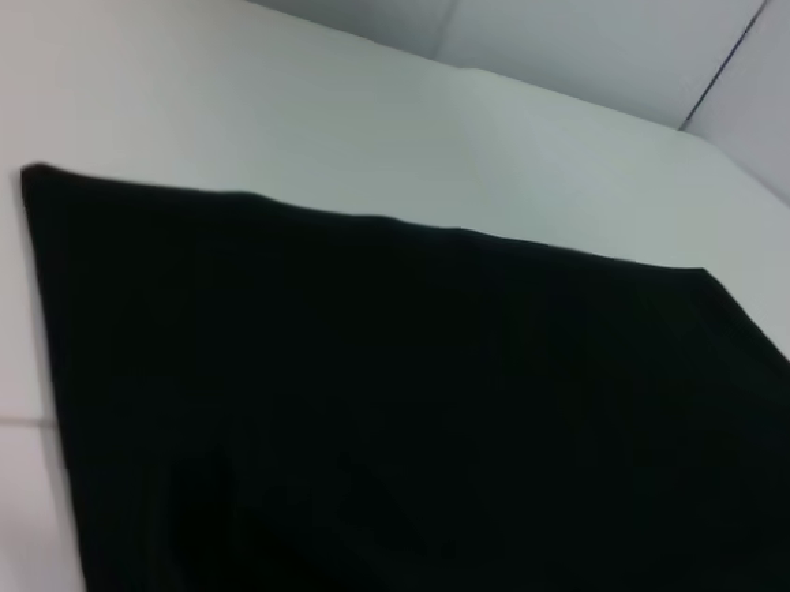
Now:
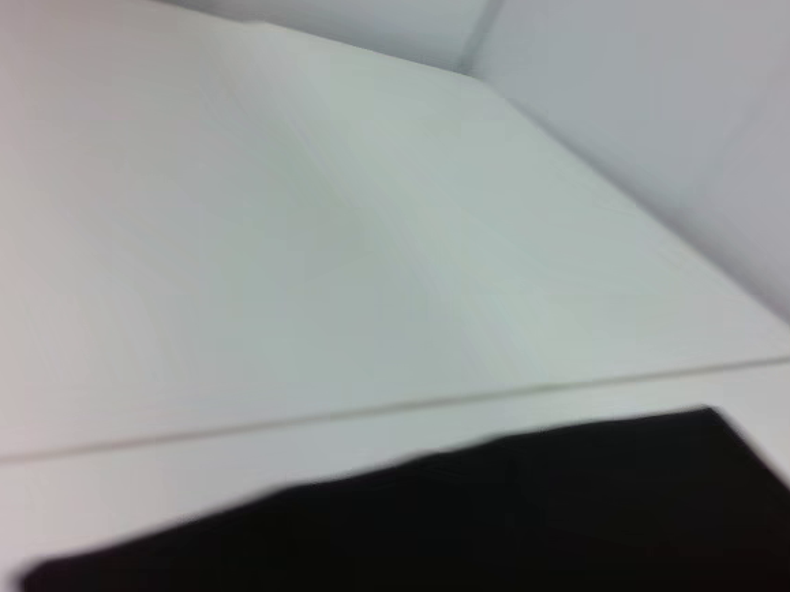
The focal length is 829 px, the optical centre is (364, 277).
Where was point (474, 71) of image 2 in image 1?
[692, 129]
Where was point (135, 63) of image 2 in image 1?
[350, 93]
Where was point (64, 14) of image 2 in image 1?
[289, 46]
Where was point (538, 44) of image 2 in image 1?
[772, 102]
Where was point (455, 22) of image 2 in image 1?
[678, 76]
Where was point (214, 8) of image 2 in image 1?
[428, 53]
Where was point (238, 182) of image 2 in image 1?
[442, 207]
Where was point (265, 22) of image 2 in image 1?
[477, 68]
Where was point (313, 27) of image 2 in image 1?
[525, 76]
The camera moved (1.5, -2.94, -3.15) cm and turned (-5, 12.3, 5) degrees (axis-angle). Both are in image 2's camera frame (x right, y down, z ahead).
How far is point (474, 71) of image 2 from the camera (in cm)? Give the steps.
Match in image 1: (692, 129)
Lens distortion: small
Corrected for the turn = (692, 129) rotated by (5, -12.3, -5) degrees = (488, 44)
Disparity in y = 44 - 71 = -27 px
Pixels from centre = 44 - 277 = -233 px
Depth = (focal length × move down - pixels from centre × move ahead) / disparity = (829 × (-2.94) - (-233) × (-3.15)) / (-27) = (-2437.26 - 733.95) / (-27) = -3171.21 / (-27) = 117.5 cm
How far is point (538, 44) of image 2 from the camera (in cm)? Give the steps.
Match in image 1: (772, 102)
Lens distortion: small
Corrected for the turn = (772, 102) rotated by (5, -12.3, -5) degrees = (558, 15)
Disparity in y = 15 - 44 = -29 px
Pixels from centre = 15 - 277 = -262 px
Depth = (focal length × move down - pixels from centre × move ahead) / disparity = (829 × (-2.94) - (-262) × (-3.15)) / (-29) = (-2437.26 - 825.3) / (-29) = -3262.56 / (-29) = 112.5 cm
